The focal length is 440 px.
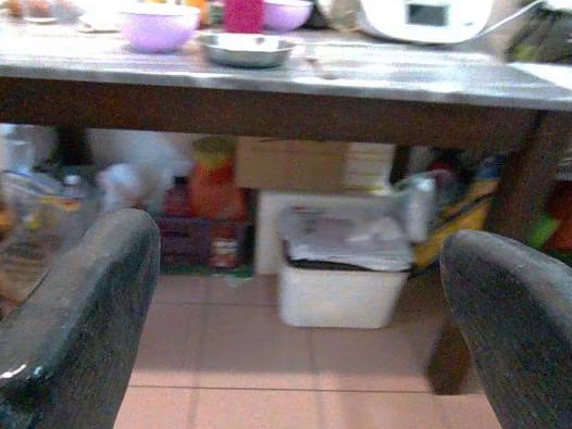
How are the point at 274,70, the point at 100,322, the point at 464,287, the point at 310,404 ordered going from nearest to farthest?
the point at 100,322 < the point at 464,287 < the point at 274,70 < the point at 310,404

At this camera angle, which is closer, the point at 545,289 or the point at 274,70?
the point at 545,289

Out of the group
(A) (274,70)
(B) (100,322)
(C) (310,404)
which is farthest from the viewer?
(C) (310,404)

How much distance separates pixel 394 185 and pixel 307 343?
524 mm

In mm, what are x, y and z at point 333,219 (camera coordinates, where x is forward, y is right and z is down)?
(1160, 123, 13)

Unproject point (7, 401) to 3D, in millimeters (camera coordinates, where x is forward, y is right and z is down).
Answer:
(52, -34, 23)

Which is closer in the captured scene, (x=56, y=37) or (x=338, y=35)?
(x=56, y=37)

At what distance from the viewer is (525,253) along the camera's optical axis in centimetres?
8.1

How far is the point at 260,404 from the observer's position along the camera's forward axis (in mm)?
980

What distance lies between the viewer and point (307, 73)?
0.655 meters

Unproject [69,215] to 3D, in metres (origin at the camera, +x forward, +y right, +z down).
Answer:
(1.061, -0.531, 0.002)

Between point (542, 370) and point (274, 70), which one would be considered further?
point (274, 70)

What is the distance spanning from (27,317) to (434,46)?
1073 millimetres

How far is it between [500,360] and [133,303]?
0.224 feet

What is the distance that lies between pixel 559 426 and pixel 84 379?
0.070m

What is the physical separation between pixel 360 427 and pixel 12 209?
3.227 ft

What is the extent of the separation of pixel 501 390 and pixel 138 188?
1.255m

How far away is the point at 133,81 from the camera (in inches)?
23.49

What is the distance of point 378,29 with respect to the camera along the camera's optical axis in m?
0.959

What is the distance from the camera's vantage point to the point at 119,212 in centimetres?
9.2

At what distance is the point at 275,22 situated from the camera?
1.017 m

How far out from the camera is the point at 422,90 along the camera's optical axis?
62.5 cm

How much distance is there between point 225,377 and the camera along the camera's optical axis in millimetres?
1034
